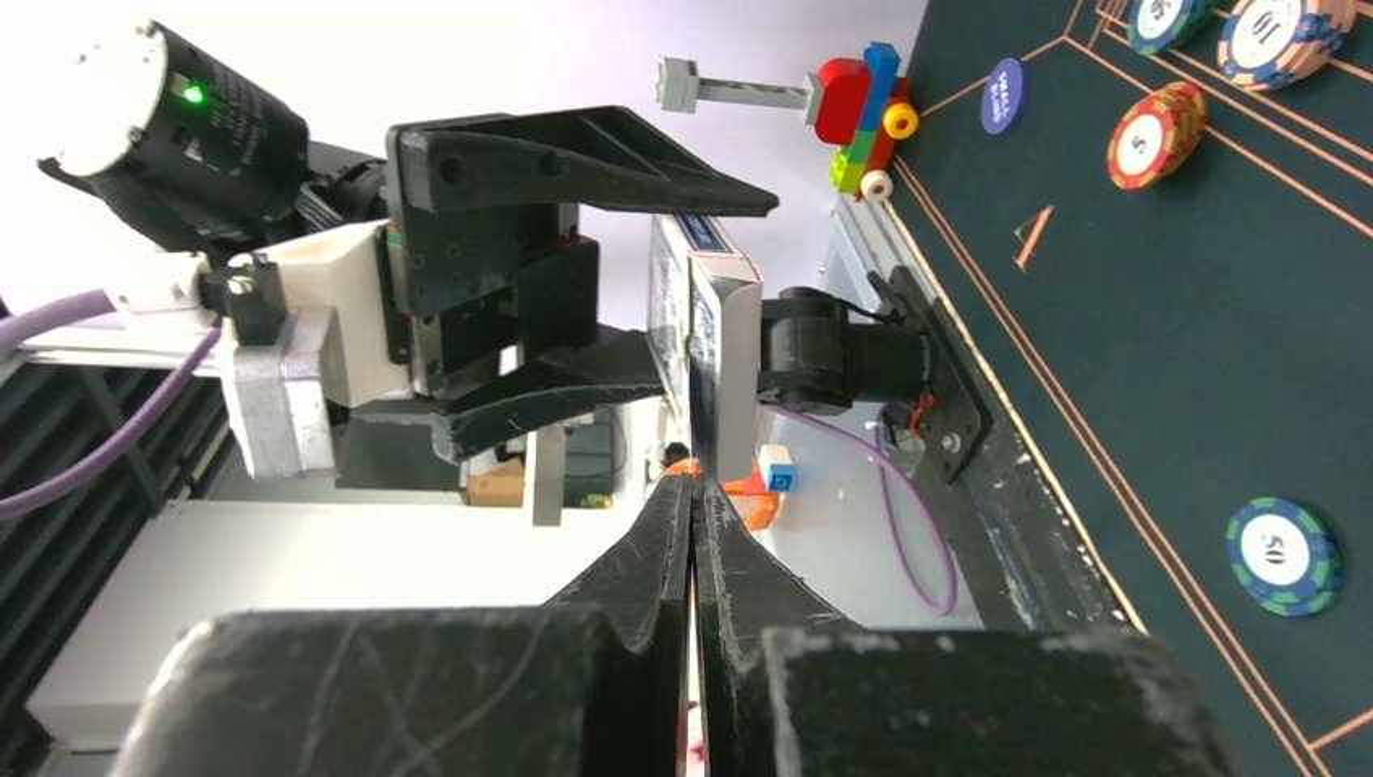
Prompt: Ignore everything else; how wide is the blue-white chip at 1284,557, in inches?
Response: 1.5

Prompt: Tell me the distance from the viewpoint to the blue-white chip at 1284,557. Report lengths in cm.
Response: 26.5

